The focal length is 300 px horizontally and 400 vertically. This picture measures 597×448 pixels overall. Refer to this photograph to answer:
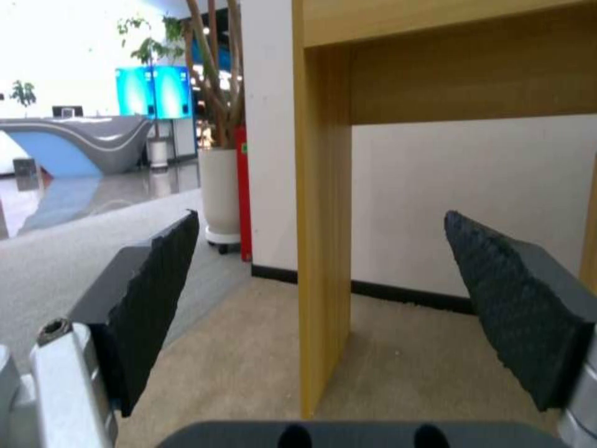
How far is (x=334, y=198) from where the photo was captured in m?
0.83

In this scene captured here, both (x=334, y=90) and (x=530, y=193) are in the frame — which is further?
(x=530, y=193)

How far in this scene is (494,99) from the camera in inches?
30.44

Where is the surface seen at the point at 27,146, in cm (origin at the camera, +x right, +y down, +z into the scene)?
(-497.4, -107.0, 544.3)

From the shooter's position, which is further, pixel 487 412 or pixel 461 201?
pixel 461 201

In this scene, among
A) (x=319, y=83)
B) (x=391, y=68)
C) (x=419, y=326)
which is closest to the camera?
(x=319, y=83)

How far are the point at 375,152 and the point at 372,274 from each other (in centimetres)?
38.3

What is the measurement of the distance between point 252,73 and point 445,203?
919 millimetres

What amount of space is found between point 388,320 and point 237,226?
39.17 inches

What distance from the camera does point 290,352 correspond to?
98.5cm

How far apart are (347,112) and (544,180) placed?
68.6 cm

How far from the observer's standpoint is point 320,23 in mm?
594

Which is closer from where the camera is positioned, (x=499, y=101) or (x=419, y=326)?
(x=499, y=101)

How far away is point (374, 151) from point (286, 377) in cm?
72.5

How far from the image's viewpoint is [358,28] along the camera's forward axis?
56.7 cm

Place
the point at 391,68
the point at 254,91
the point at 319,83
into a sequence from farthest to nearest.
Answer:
the point at 254,91
the point at 391,68
the point at 319,83

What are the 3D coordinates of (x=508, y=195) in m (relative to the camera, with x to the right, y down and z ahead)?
(0.724, -0.075, 1.037)

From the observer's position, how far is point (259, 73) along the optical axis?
1.35 m

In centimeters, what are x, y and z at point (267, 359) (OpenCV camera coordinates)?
(-10.3, 32.3, 96.0)

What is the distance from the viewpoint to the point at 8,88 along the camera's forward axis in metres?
5.13

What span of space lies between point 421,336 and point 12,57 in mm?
7158

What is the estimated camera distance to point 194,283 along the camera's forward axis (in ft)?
4.83

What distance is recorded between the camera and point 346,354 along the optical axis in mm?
967
